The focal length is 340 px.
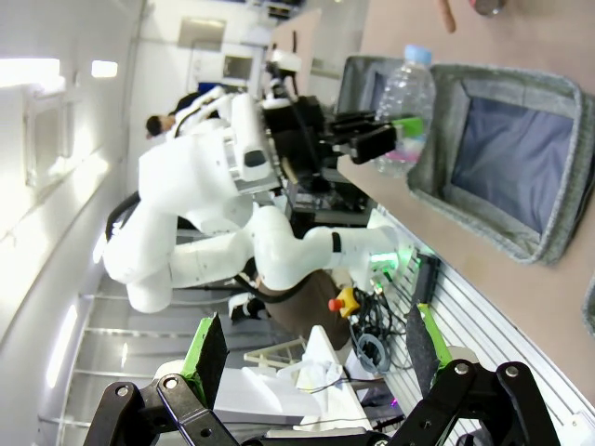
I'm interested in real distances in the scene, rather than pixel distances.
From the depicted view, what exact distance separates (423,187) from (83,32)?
362.9cm

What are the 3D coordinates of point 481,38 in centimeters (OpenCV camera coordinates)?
(31.3, -32.6, 44.7)

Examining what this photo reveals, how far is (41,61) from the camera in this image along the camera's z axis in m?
1.83

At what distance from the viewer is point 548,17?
311 mm

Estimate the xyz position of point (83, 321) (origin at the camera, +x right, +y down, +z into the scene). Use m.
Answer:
(-2.413, 1.025, 3.269)

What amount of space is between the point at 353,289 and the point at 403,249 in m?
0.28

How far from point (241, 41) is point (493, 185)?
583.0 centimetres

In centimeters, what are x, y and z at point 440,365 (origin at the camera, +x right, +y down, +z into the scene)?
(4.8, 4.4, 10.0)

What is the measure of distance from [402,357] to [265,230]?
0.51 m

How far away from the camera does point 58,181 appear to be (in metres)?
2.53

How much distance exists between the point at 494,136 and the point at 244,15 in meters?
5.98

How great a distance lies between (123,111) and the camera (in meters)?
4.55

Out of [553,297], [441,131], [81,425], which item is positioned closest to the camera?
[553,297]

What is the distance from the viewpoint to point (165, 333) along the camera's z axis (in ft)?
12.04

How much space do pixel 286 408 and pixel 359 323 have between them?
35.2 centimetres

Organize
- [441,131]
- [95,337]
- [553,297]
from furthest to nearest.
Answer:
1. [95,337]
2. [441,131]
3. [553,297]

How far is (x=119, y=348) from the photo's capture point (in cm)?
325.5

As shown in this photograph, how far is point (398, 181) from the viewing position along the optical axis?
704 mm

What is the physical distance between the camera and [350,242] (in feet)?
2.90

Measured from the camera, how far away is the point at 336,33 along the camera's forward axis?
5.394 feet

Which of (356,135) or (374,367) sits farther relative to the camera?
(374,367)

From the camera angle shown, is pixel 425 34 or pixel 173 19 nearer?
pixel 425 34

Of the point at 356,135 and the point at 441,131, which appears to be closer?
the point at 356,135
